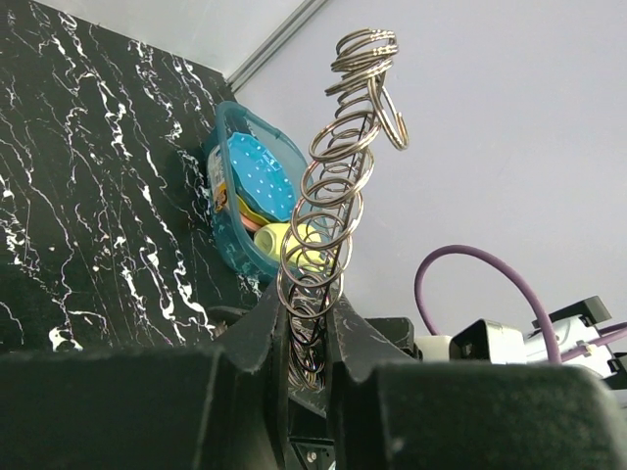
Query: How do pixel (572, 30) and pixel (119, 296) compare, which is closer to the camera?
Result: pixel (119, 296)
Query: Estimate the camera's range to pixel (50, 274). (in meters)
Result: 0.398 m
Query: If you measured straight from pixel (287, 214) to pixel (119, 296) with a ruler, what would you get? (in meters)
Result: 0.377 m
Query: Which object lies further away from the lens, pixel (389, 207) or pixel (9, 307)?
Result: pixel (389, 207)
